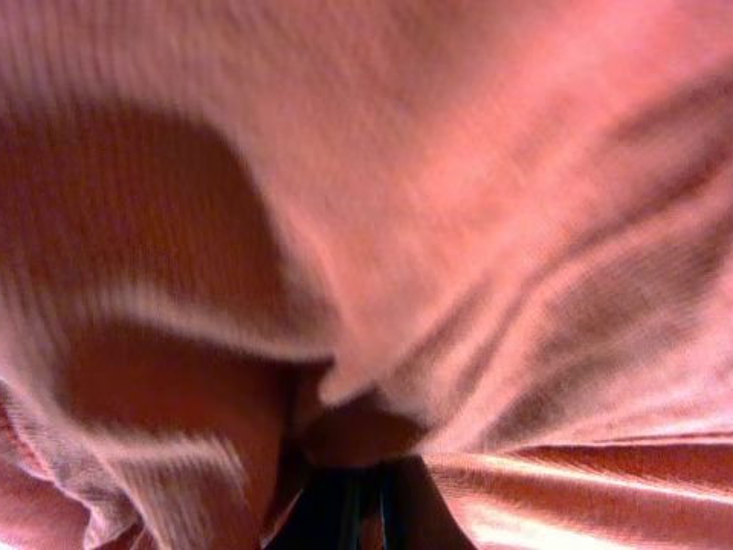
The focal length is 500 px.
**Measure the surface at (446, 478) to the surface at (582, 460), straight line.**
2.8cm

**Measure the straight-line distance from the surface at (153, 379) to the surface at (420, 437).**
4.6cm

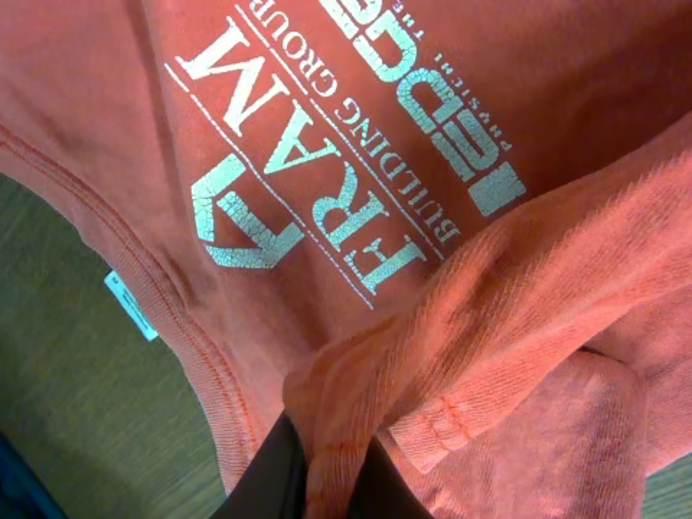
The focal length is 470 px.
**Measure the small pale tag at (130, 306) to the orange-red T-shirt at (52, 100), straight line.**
8.7cm

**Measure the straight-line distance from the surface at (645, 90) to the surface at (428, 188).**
6.1cm

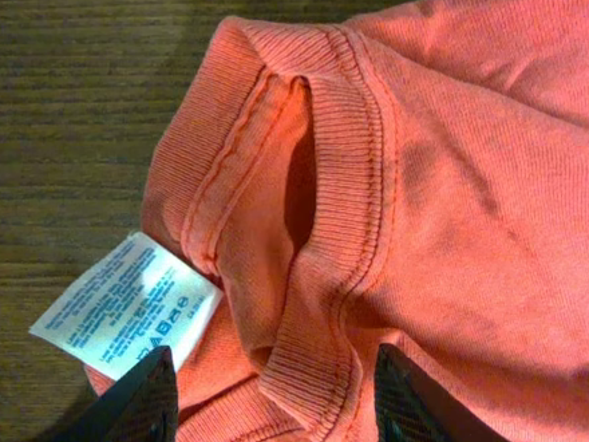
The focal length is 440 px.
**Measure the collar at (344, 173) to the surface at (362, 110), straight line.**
1.7cm

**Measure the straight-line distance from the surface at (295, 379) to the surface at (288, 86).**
7.5cm

